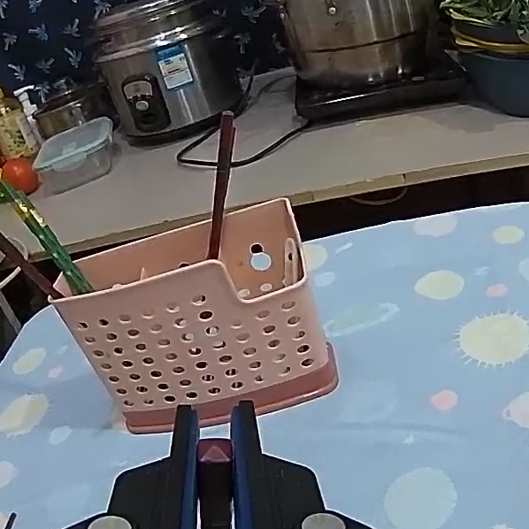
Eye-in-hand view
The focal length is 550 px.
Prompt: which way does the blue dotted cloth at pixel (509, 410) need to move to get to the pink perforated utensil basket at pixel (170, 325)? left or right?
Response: Left

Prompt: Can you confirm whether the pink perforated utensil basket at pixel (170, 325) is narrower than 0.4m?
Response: Yes

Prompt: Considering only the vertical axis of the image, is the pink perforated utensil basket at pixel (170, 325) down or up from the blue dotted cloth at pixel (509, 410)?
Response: Up

